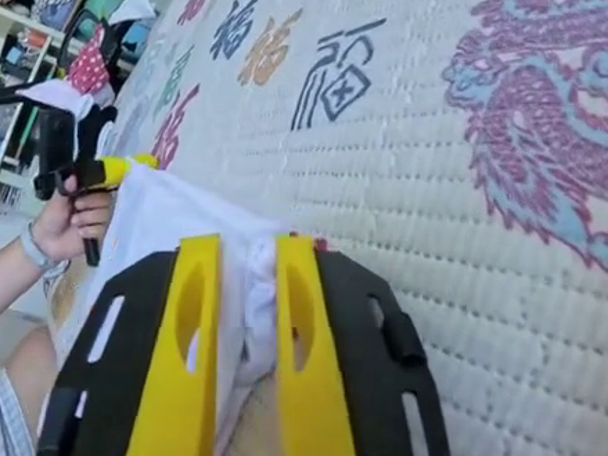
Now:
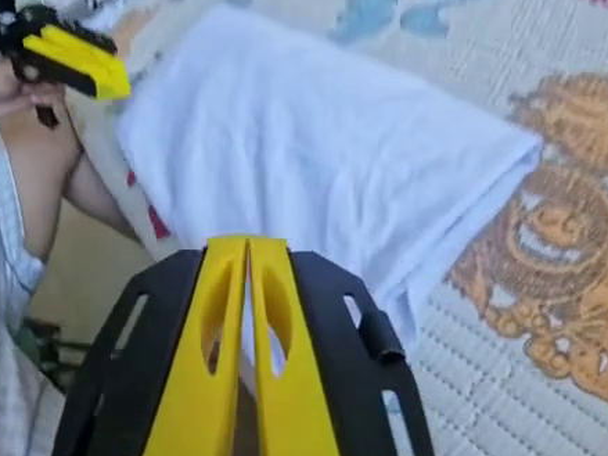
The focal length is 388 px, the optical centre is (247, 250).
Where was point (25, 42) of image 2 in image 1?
moved
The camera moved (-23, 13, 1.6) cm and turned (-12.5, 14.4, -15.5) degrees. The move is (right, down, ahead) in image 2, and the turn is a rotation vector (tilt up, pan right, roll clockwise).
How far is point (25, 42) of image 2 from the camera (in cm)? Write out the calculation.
Same point in image 1: it moved, so can't triangulate
Depth ≈ 26.9 cm
